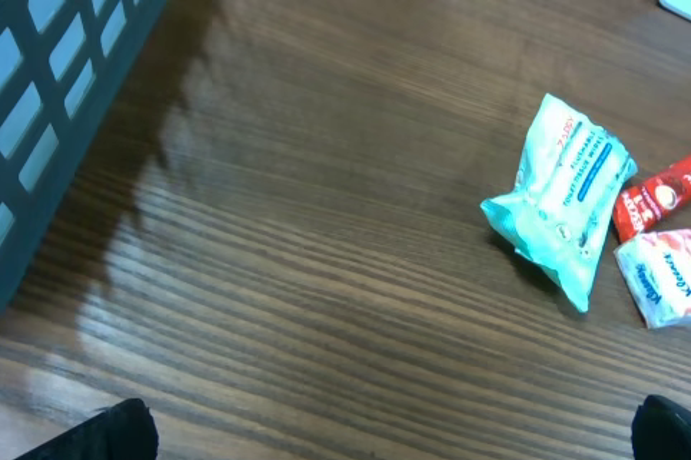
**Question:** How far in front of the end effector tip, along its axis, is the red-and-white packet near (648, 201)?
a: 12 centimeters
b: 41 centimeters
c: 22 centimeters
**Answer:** c

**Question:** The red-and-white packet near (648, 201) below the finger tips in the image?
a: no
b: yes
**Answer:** a

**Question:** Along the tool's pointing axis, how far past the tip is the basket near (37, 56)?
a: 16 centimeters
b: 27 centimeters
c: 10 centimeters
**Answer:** c

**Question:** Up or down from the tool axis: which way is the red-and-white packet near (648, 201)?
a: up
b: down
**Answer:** b

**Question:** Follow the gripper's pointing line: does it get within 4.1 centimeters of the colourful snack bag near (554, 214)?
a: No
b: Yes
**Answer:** a

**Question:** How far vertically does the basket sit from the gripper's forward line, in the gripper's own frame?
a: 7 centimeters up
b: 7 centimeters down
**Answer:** a

